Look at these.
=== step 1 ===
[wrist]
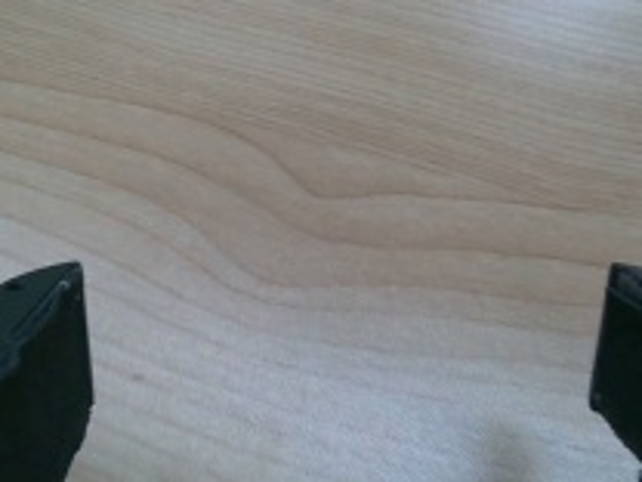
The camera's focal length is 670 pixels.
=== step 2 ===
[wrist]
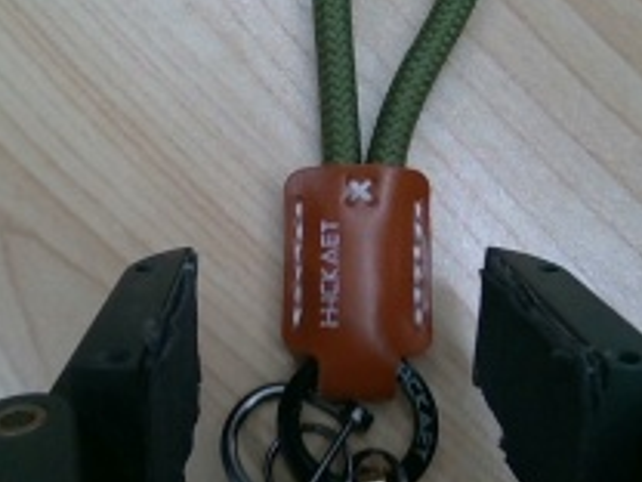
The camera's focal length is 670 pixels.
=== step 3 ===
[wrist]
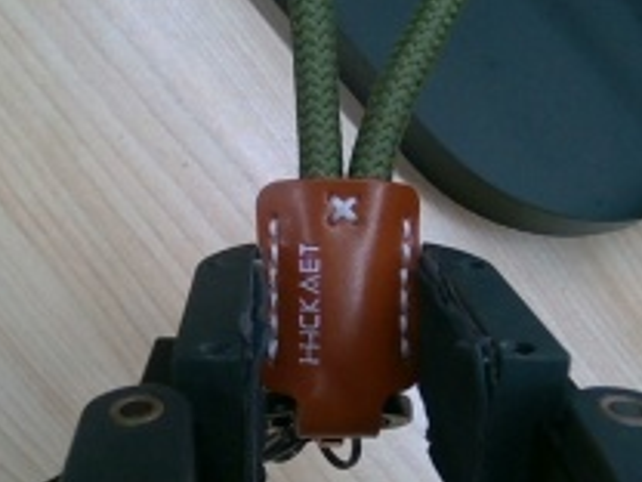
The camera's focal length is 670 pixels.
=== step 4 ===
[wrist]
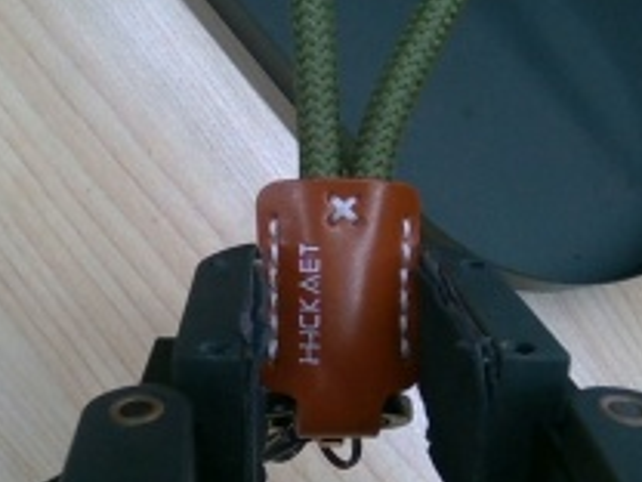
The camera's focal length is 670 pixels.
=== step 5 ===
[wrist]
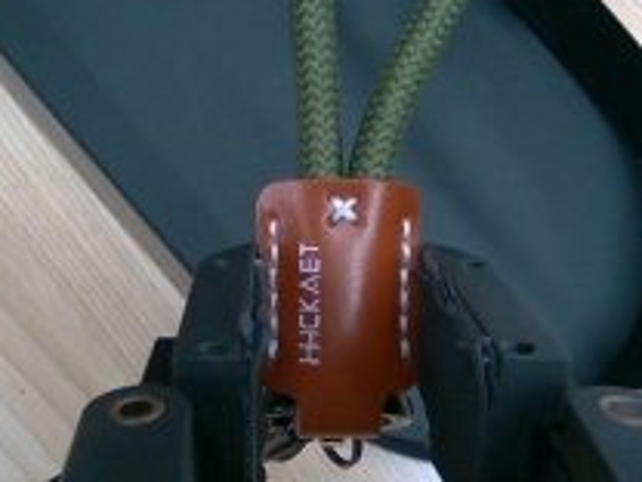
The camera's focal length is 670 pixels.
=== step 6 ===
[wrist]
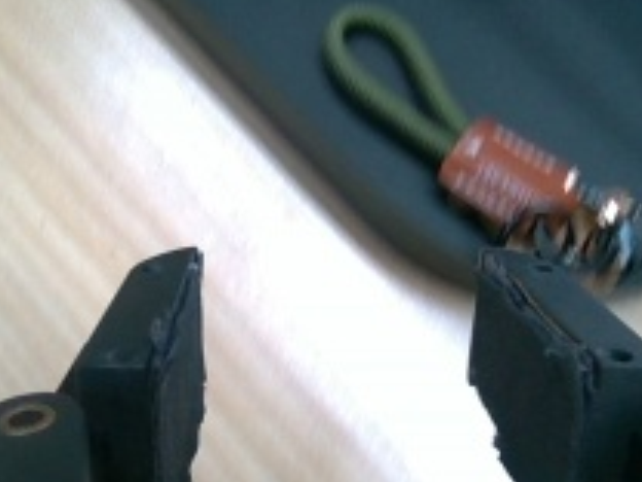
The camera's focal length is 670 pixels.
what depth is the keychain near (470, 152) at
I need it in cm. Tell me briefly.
Roughly 20.9 cm.
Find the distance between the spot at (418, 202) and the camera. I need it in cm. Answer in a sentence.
That's 21.9 cm.
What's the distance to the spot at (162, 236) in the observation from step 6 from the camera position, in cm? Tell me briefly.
Somewhere near 21.4 cm.
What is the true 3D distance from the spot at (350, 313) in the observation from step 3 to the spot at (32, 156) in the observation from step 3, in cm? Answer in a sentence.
I'd say 19.4 cm.
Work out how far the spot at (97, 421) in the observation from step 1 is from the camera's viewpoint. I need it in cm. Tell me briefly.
12.8 cm.
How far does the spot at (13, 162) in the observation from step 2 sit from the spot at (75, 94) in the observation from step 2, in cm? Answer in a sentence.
I get 1.8 cm.
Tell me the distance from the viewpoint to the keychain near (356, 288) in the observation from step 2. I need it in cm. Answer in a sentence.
That's 11.2 cm.
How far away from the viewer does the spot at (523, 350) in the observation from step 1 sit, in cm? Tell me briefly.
About 13.6 cm from the camera.
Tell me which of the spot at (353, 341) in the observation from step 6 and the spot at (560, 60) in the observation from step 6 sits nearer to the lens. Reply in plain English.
Looks like the spot at (353, 341) in the observation from step 6.
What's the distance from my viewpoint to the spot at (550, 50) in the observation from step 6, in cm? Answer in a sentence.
The depth is 23.8 cm.
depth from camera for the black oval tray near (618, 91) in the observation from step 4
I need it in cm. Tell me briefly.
Maybe 26.5 cm.
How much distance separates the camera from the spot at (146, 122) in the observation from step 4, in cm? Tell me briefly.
Approximately 24.4 cm.
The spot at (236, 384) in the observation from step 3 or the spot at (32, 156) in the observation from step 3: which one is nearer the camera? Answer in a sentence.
The spot at (236, 384) in the observation from step 3 is closer.
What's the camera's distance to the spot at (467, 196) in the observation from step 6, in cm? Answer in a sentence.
I'd say 21.0 cm.
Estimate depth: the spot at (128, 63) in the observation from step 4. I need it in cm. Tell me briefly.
About 24.8 cm from the camera.
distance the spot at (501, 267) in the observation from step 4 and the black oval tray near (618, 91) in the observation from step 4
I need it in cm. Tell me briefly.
About 9.4 cm, straight-line.
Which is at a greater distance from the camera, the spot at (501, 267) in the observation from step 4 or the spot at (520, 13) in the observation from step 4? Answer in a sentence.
It's the spot at (520, 13) in the observation from step 4.
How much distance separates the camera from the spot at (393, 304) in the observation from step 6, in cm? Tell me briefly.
About 20.9 cm from the camera.
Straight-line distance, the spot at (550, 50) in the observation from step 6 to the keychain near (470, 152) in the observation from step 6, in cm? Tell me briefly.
Roughly 5.9 cm in a straight line.
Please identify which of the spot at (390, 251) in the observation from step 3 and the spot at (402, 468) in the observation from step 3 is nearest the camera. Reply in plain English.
The spot at (390, 251) in the observation from step 3, by the look of it.
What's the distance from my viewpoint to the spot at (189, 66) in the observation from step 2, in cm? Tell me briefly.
13.1 cm or so.
